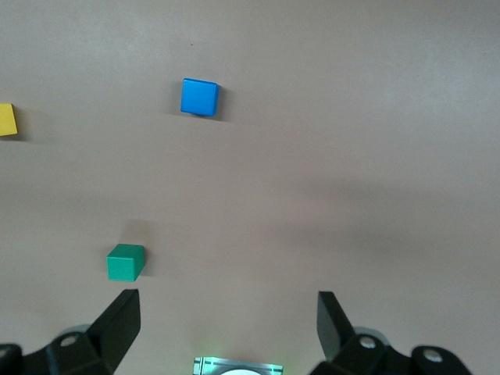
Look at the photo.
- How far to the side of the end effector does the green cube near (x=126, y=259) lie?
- left: 210 mm
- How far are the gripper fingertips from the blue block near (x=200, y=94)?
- 361 mm
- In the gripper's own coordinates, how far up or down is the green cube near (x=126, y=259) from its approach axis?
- down: 109 mm
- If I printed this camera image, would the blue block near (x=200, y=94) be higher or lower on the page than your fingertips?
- higher
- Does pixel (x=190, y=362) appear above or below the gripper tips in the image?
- below
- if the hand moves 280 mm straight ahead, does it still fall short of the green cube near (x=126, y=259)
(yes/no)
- yes
